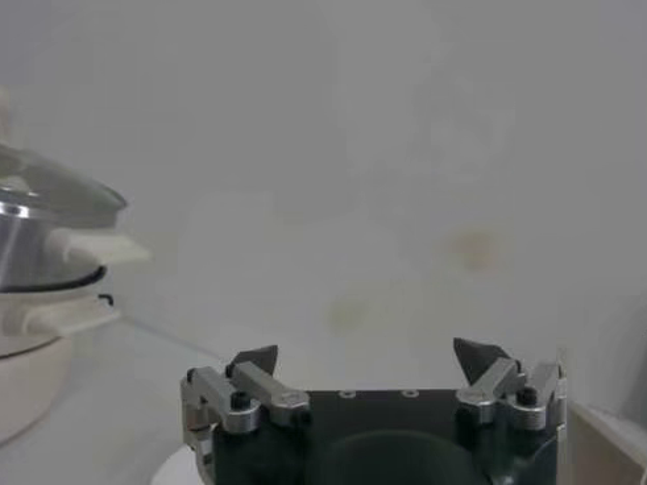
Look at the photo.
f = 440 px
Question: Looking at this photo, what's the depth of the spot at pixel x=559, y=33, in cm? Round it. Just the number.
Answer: 67

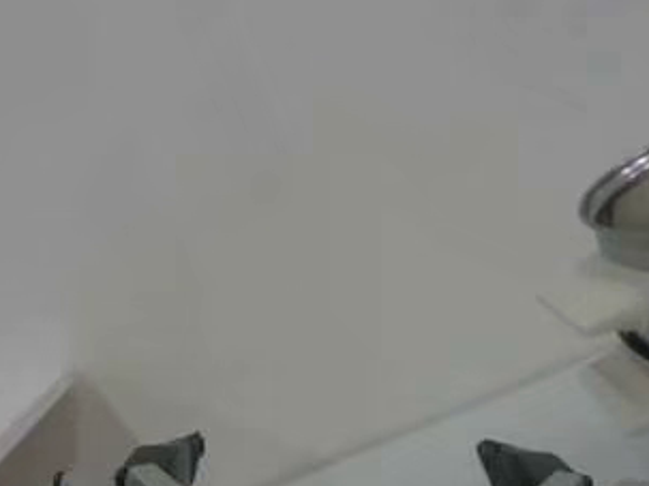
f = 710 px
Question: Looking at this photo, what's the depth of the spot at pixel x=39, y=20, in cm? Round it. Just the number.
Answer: 70

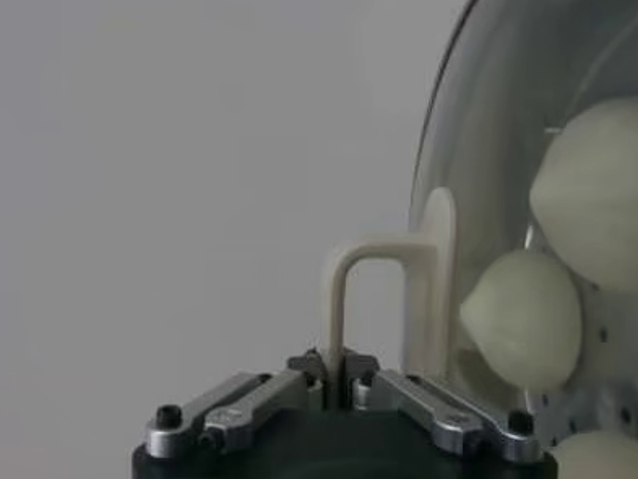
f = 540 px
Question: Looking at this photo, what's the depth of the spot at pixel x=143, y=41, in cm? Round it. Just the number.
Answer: 51

